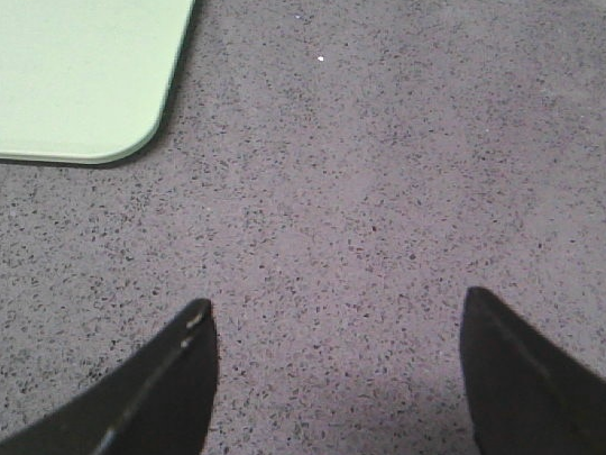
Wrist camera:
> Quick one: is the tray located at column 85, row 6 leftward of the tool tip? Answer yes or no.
Yes
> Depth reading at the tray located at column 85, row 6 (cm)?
About 40.8 centimetres
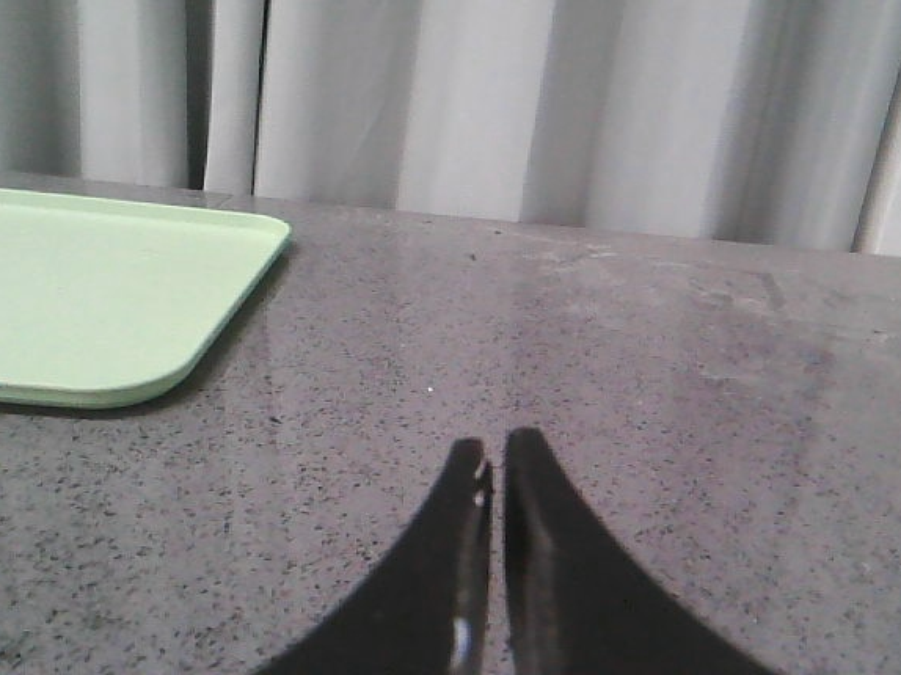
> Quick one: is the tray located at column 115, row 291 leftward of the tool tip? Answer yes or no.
Yes
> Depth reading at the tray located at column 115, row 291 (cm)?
About 42.7 centimetres
